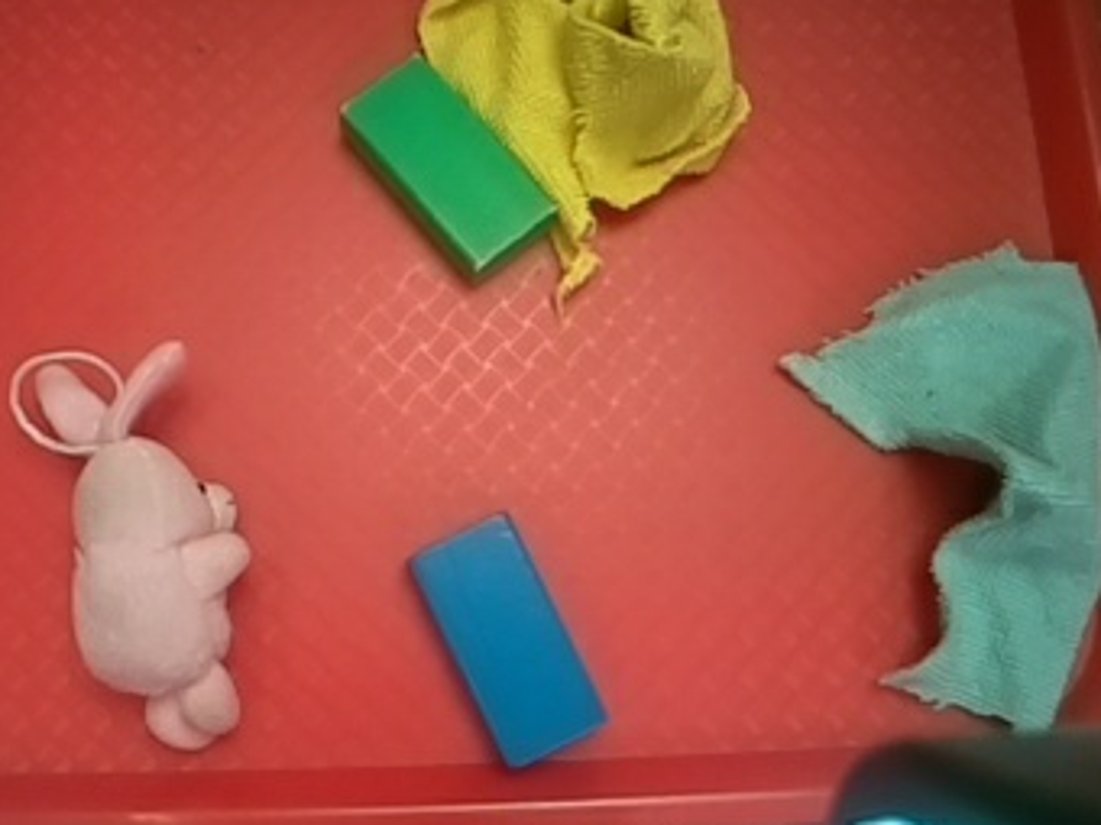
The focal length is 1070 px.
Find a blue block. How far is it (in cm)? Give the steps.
Pixel: (506, 638)
Opposite edges: (457, 536), (561, 751)
Size in the image = √((561 - 457)² + (751 - 536)²) = 239 px
True size ≈ 6.2 cm
Distance from the camera = focal length · true size / size in the image = 1070 · 6.2 / 239 = 27.8 cm
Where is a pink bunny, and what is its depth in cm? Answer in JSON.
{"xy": [147, 554], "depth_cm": 25.8}
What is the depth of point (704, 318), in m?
0.299
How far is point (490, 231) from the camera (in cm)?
28.7
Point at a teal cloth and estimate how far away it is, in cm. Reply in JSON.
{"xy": [1047, 451], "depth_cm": 27.8}
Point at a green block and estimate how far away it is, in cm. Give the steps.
Pixel: (451, 163)
Opposite edges: (374, 83), (519, 248)
Size in the image = √((519 - 374)² + (248 - 83)²) = 220 px
True size ≈ 6.1 cm
Distance from the camera = focal length · true size / size in the image = 1070 · 6.1 / 220 = 29.7 cm
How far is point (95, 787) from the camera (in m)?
0.277
